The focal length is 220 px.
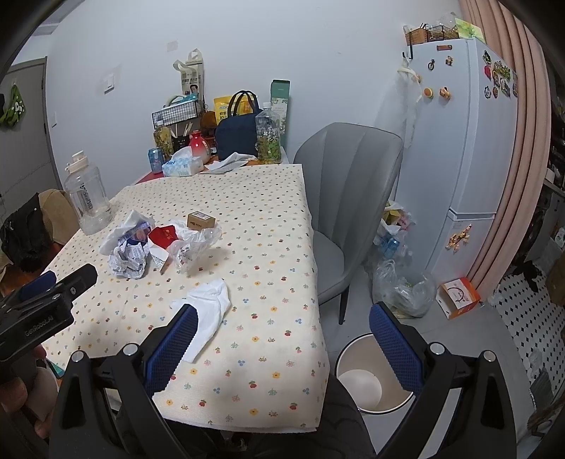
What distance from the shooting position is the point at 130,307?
255 millimetres

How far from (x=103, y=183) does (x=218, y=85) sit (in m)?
1.048

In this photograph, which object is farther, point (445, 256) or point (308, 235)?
point (445, 256)

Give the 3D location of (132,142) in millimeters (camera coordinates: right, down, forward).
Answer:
(-927, -613, 998)

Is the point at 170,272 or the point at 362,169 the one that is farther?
the point at 362,169

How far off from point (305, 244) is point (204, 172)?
52.1 centimetres

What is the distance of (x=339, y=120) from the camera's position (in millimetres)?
1033

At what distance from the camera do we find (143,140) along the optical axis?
3.297ft

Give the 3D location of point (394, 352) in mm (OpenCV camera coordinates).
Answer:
(49, 48, 76)

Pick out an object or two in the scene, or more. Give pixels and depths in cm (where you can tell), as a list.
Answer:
- small brown box (201, 221): 37.8 cm
- grey chair (350, 198): 74.9 cm
- white bin (371, 378): 61.4 cm
- fridge (466, 141)
- white tissue (208, 311): 25.4 cm
- crushed clear bottle (191, 249)

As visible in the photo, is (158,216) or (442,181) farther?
(442,181)

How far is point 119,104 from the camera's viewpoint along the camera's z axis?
2.758 ft

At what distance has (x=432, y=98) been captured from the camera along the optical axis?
699 millimetres

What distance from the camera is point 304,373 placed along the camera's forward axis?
194 mm

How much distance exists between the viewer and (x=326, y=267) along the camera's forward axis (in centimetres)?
74.9

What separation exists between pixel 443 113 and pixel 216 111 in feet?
3.514

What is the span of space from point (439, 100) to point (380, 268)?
0.932 m

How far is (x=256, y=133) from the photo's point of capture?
71.2cm
